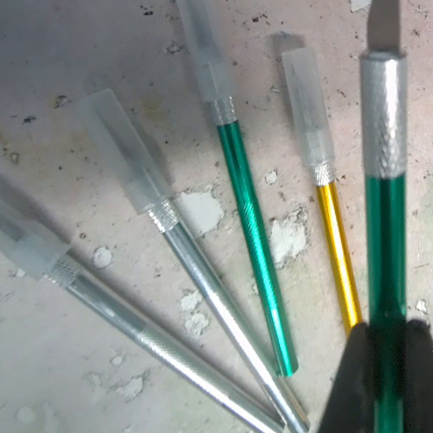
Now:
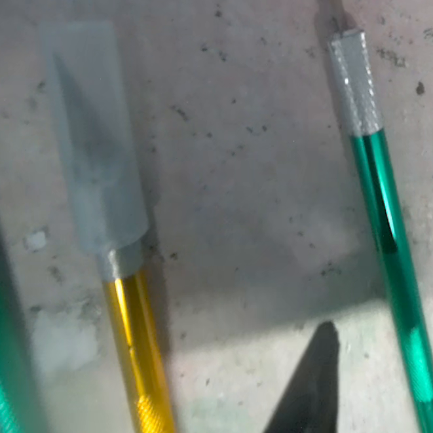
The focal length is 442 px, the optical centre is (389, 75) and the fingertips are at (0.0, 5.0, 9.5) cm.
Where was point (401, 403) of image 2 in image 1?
out of view
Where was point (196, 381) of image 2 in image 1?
[361, 256]
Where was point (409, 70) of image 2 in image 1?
out of view
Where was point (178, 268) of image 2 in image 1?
[346, 184]
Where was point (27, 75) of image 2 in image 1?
[265, 83]
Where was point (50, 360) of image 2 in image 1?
[280, 251]
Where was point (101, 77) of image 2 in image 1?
[304, 78]
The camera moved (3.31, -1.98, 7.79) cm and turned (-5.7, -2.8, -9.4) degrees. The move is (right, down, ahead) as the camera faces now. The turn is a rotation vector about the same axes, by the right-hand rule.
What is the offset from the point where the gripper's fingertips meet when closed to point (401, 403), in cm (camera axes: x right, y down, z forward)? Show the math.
Match in image 1: out of view, so can't triangulate
Depth by eye ~ 11.4 cm
Right of the camera ~ 0.3 cm
Down from the camera ~ 7.9 cm
From the fingertips = (right, down, depth) - fingertips = (0.3, 7.9, 11.4) - (0.0, 5.0, 9.5) = (0.3, 2.9, 1.9) cm
Between the fingers? no
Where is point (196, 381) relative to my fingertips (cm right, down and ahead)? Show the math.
Match in image 1: (361, 256)
Lens distortion: small
Without the rotation = (361, 256) rotated by (5.7, 2.8, 9.4) degrees = (359, 201)
Disparity in y = 201 - 381 = -180 px
Pixels from centre = 201 - 75 = 126 px
Depth = (focal length * move down - pixels from centre * move ahead) / disparity = (442 * (-1.98) - 126 * 7.79) / (-180) = (-875.16 - 981.54) / (-180) = -1856.7 / (-180) = 10.3 cm
Right of the camera ~ -4.5 cm
Down from the camera ~ 6.7 cm
From the fingertips = (right, down, depth) - fingertips = (-4.5, 6.7, 10.3) - (0.0, 5.0, 9.5) = (-4.5, 1.7, 0.8) cm
Between the fingers? maybe
